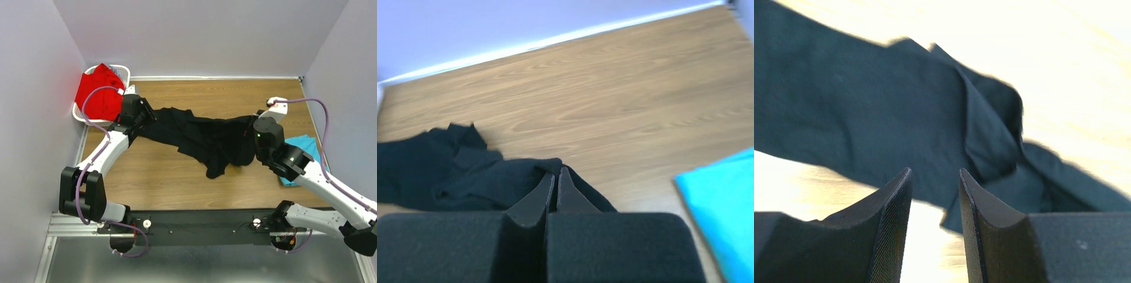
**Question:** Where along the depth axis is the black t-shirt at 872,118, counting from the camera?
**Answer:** 27.7 cm

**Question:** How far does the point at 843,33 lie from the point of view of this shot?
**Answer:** 26.5 cm

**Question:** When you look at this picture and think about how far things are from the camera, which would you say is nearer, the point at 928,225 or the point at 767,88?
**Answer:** The point at 767,88

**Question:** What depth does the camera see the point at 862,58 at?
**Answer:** 27.5 cm

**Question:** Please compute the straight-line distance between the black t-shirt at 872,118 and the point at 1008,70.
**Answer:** 23.5 cm

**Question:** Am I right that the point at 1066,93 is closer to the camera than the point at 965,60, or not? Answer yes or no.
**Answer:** No

